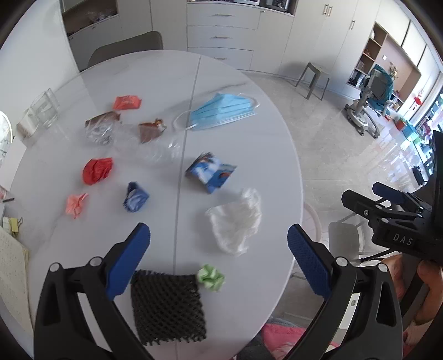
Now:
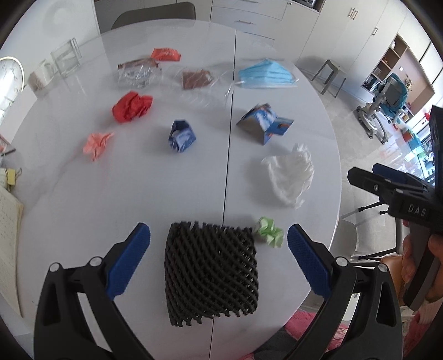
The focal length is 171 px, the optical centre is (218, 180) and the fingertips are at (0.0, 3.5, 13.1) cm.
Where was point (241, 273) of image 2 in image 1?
[185, 311]
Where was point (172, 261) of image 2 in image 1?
[135, 299]
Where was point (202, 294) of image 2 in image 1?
[157, 324]
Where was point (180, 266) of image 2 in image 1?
[140, 303]
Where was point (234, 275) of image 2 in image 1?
[180, 312]
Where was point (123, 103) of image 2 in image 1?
[89, 169]
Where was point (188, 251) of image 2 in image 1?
[145, 293]
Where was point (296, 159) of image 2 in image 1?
[240, 207]
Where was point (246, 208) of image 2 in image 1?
[193, 256]
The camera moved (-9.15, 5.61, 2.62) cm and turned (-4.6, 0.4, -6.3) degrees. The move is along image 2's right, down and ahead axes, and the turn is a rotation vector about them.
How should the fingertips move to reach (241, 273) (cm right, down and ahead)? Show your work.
Same point in image 1: (185, 311)
Lens distortion: too large to triangulate
Estimated depth ≈ 17.2 cm
Right of the camera ≈ 2.7 cm
Down from the camera ≈ 10.6 cm
Offset = (right, down, depth) - fingertips = (2.7, 10.6, 17.2) - (0.0, 3.5, 13.1) = (2.7, 7.1, 4.1) cm
Between the fingers? no
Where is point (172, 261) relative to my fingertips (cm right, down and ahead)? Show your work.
Same point in image 1: (135, 299)
Lens distortion: too large to triangulate
Estimated depth ≈ 17.1 cm
Right of the camera ≈ -5.1 cm
Down from the camera ≈ 9.0 cm
Offset = (right, down, depth) - fingertips = (-5.1, 9.0, 17.1) - (0.0, 3.5, 13.1) = (-5.1, 5.5, 4.0) cm
Between the fingers? no
